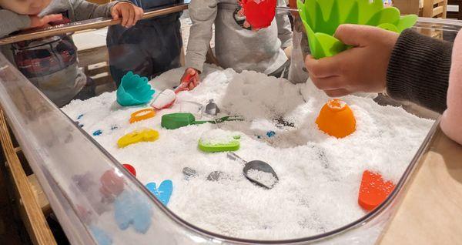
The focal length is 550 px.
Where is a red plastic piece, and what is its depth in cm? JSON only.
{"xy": [373, 190], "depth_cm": 103.9}
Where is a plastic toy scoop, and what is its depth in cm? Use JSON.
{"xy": [190, 120], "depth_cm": 137.7}
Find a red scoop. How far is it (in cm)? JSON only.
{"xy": [170, 95], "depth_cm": 151.6}
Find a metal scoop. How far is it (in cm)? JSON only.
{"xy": [256, 169], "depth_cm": 114.0}
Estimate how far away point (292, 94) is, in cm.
147.2
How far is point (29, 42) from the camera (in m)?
1.418
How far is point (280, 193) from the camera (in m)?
1.087
